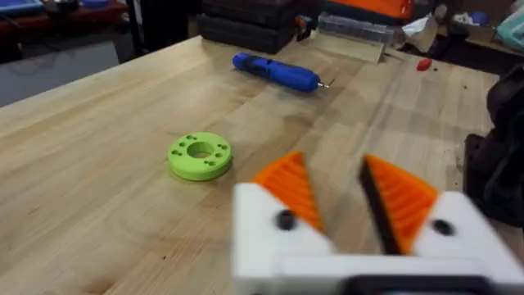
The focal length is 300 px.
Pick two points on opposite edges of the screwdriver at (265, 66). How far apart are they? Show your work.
Physical span ≈ 22.2 cm
Edges: (233, 56), (327, 87)
Span in the image = √((327 - 233)² + (87 - 56)²) = 99 px
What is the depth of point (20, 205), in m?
0.35
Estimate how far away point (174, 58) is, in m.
0.72
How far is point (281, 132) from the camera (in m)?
0.51
